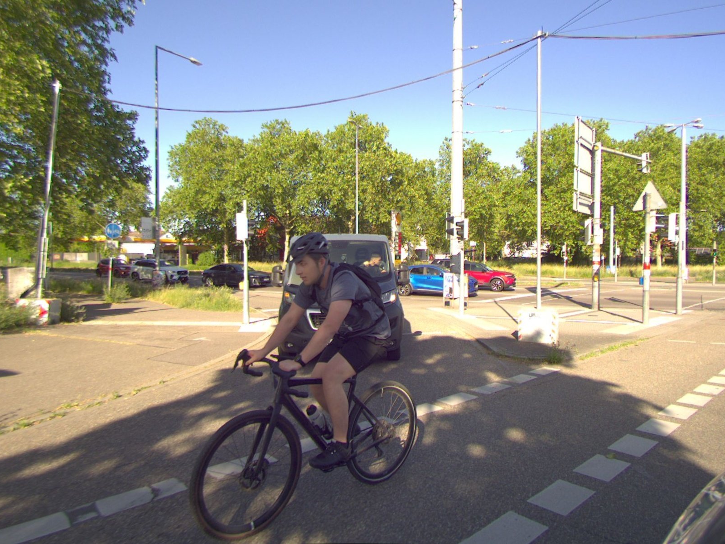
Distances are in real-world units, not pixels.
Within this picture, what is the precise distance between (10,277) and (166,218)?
48777 mm

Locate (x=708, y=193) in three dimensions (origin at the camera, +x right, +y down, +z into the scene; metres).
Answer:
(40.16, -8.76, 52.88)

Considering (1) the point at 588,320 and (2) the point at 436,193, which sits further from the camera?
(2) the point at 436,193

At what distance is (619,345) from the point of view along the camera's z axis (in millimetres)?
8657

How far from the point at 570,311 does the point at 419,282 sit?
844cm

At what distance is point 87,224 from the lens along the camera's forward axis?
227 ft

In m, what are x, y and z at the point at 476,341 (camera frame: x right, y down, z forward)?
(2.35, 1.37, 9.39)

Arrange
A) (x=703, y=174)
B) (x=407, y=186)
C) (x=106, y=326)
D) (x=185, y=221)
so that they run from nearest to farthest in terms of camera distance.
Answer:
1. (x=106, y=326)
2. (x=407, y=186)
3. (x=703, y=174)
4. (x=185, y=221)

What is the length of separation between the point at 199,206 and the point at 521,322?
48.8m

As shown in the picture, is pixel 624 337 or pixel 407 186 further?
pixel 407 186

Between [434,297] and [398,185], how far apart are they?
91.2 feet

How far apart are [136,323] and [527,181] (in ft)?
201

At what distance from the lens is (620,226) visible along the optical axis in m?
50.8

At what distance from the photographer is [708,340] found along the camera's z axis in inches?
368

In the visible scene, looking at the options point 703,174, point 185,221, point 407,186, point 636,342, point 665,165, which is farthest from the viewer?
point 185,221

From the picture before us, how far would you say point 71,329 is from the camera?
33.5ft

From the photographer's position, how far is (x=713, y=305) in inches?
645

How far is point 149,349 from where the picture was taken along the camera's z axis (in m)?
8.29

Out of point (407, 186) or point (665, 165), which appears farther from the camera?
point (665, 165)

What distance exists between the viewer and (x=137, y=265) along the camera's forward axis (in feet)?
104

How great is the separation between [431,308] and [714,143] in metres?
57.0

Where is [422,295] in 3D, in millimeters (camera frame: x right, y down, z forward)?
(2906, 1072, 21828)

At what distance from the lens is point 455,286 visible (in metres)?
16.5
